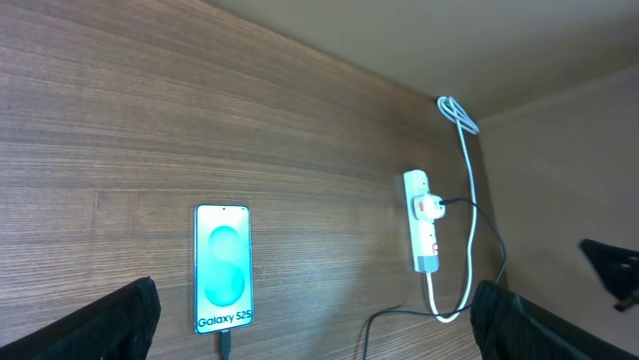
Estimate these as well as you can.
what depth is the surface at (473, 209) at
83.9 cm
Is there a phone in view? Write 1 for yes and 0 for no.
1
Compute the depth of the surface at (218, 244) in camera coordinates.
38.7 cm
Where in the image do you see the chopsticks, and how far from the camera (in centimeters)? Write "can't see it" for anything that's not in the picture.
can't see it
